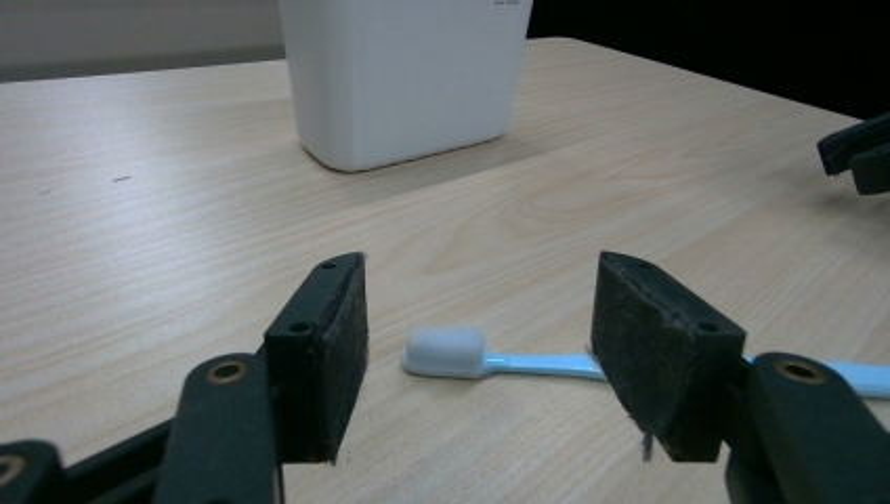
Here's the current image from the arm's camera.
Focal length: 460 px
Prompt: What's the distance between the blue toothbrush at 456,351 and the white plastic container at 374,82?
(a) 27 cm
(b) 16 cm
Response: b

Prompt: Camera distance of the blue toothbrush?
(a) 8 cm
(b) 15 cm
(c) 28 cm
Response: b

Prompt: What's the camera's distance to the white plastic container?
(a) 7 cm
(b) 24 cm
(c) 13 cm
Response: b

